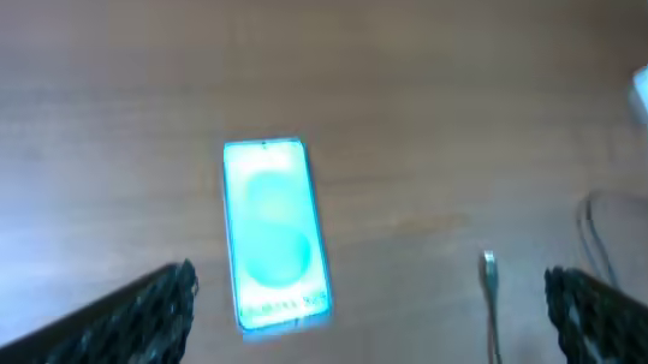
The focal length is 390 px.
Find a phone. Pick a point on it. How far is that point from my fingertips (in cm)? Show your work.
Where the fingertips would meet: at (374, 286), depth ≈ 9.5 cm
Phone: at (279, 278), depth ≈ 29.9 cm
Ahead = object depth − fingertip depth = 29.9 − 9.5 = 20.4 cm
Right of the fingertips ≈ -7.5 cm
Down from the fingertips ≈ 6.6 cm
Distance = √(ahead² + right² + down²) = √(20.4² + (-7.5)² + 6.6²) = 22.7 cm
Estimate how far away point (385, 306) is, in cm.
32.3
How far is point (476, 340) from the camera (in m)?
0.340
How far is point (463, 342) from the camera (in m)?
0.334
